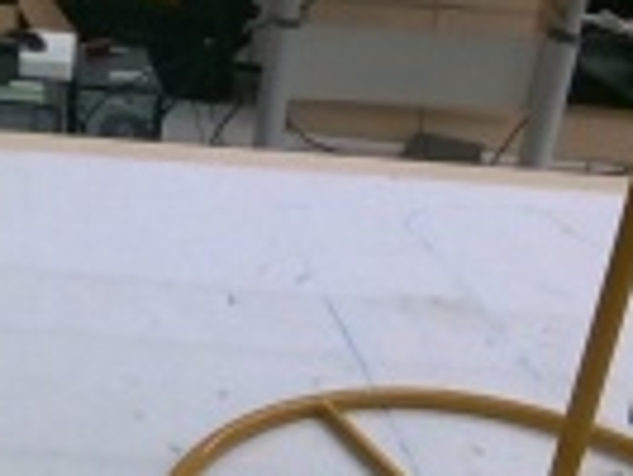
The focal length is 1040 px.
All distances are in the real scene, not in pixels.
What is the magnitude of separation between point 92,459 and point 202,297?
0.100m

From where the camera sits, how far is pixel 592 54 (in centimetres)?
308.9

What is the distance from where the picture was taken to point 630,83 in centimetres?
312.6

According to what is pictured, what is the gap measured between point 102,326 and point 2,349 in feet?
0.114

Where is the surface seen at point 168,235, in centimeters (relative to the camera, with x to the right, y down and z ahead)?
(-5.6, -0.1, 38.5)

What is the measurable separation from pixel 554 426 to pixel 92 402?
12.6 centimetres

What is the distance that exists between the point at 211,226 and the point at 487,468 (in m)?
0.164

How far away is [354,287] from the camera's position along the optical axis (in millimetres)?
369

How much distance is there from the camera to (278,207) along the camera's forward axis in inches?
16.95

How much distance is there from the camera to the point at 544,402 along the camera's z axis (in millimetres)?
316

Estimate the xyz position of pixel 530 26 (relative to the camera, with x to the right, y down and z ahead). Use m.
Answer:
(0.549, -0.562, 2.846)

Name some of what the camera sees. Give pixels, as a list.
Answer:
- wire stand [568,445]

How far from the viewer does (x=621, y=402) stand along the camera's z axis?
0.324m

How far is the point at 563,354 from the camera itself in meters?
0.349

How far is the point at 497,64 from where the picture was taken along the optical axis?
219.6 cm
